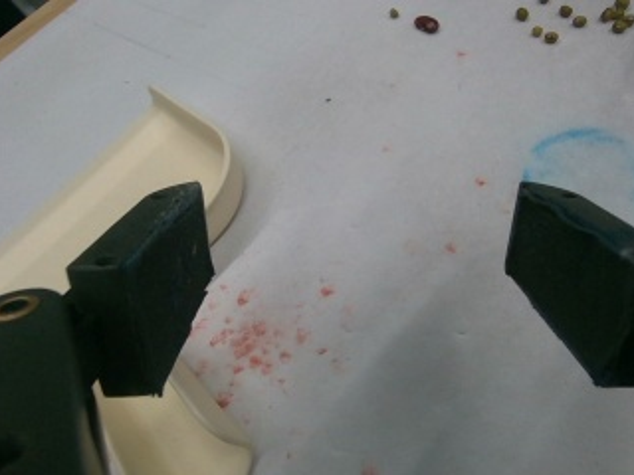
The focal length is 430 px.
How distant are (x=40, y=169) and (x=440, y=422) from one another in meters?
0.244

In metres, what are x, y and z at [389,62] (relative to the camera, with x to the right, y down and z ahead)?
(0.035, -0.083, 0.203)

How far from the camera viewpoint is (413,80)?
0.192 m

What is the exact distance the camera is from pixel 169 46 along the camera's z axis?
271mm

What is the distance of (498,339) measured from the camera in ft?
0.417

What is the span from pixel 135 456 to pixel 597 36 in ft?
0.772

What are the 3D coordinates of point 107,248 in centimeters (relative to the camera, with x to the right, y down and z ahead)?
(-3.7, 0.2, 7.9)

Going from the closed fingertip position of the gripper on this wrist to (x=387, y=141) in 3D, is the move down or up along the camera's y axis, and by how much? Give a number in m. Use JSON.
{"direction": "up", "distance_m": 0.036}

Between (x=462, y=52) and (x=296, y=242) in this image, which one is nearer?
(x=296, y=242)

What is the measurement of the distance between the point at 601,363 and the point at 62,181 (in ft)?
0.822

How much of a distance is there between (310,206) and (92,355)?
0.110m

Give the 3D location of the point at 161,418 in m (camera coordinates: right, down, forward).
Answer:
(-0.052, 0.061, 0.146)

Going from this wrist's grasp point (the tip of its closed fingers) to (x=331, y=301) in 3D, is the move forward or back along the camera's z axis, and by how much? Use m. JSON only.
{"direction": "forward", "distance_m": 0.043}

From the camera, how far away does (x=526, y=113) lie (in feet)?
0.539

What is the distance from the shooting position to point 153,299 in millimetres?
81

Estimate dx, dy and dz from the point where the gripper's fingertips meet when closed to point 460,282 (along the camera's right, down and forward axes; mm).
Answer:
(38, 19, 32)

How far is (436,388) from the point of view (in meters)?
0.126

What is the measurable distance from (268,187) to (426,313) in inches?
3.44

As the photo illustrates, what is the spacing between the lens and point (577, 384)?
11.5cm

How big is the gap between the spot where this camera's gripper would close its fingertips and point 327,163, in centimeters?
8.0

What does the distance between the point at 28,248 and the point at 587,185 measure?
0.791 feet

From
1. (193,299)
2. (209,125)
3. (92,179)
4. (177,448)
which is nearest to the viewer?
(193,299)

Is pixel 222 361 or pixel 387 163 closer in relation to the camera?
pixel 222 361

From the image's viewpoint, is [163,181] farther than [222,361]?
Yes

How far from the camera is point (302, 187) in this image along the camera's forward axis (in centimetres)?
18.0

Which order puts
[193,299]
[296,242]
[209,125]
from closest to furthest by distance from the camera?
[193,299]
[296,242]
[209,125]

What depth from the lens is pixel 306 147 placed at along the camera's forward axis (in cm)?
19.1
